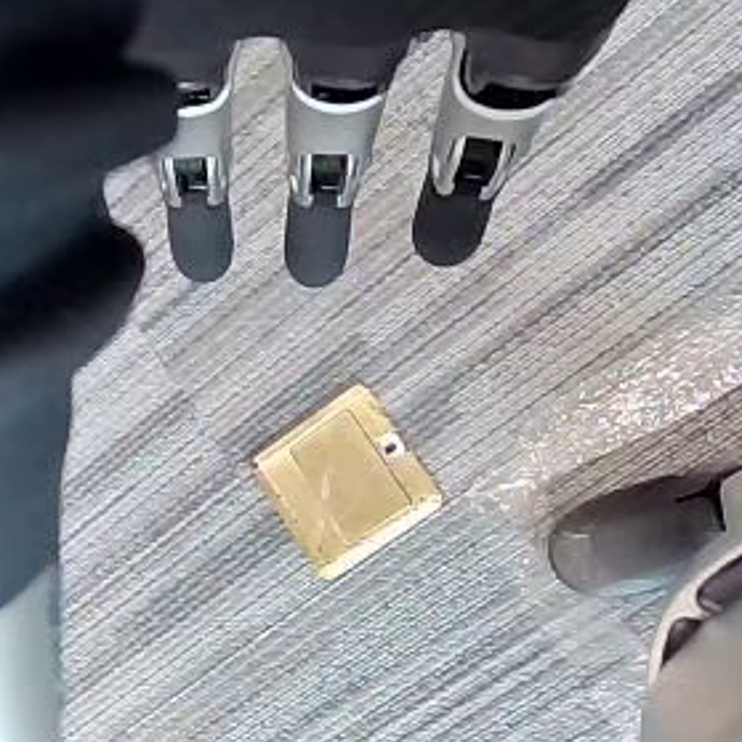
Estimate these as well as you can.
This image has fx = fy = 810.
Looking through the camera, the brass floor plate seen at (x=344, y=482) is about 61.6 cm away.
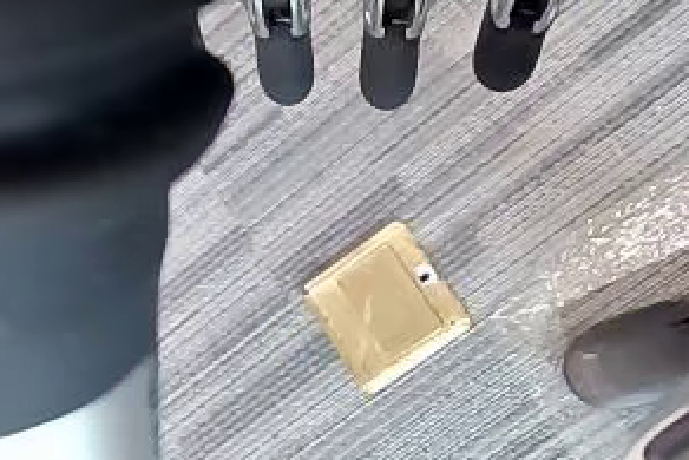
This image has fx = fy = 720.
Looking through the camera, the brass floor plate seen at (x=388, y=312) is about 61.2 cm away.
